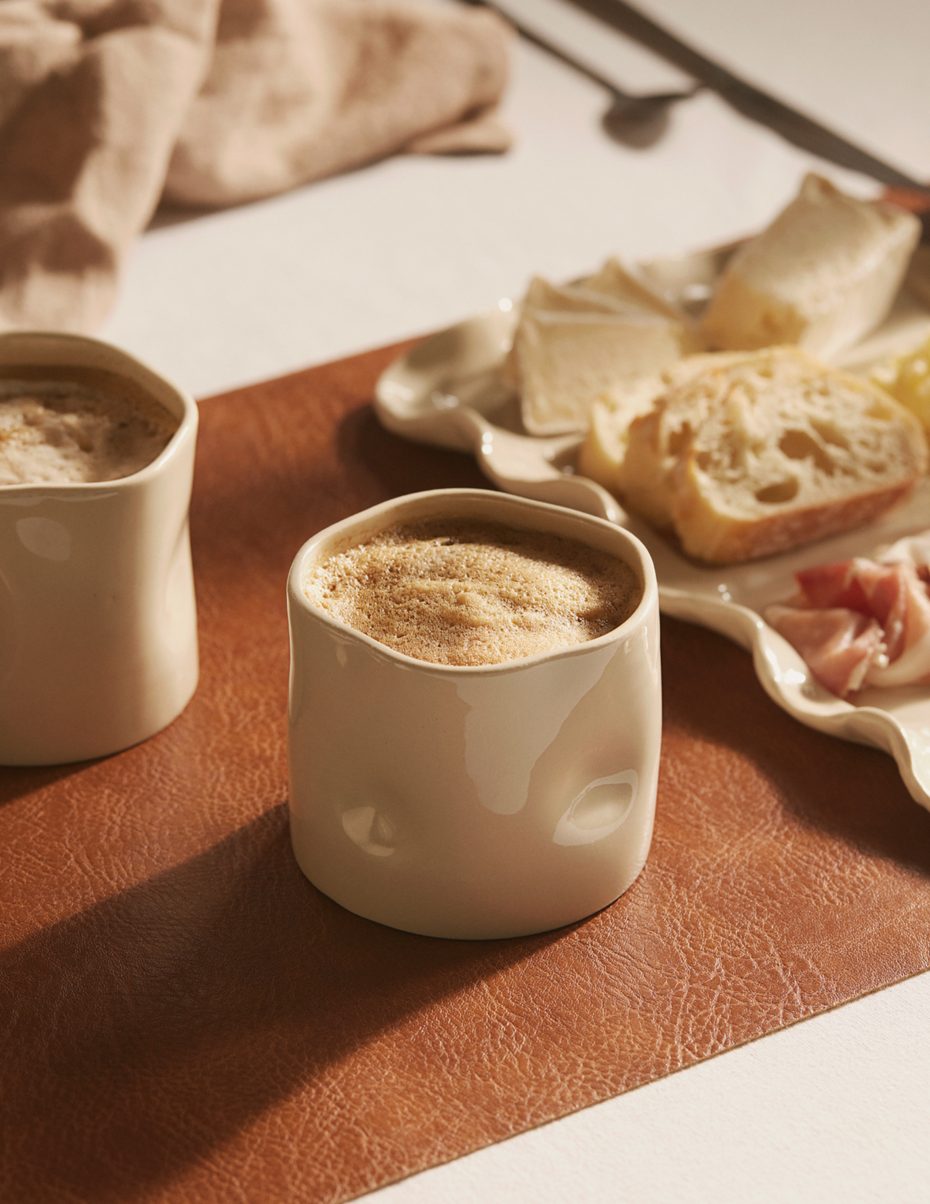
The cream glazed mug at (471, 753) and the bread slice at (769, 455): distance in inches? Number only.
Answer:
6.8
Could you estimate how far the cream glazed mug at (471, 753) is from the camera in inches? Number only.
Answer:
14.1
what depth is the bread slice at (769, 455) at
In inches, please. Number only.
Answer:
19.7
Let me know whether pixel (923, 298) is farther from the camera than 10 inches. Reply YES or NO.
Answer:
YES
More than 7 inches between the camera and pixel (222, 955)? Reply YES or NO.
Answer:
YES
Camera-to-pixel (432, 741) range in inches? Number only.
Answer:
14.1
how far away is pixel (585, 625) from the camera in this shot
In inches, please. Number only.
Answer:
14.8
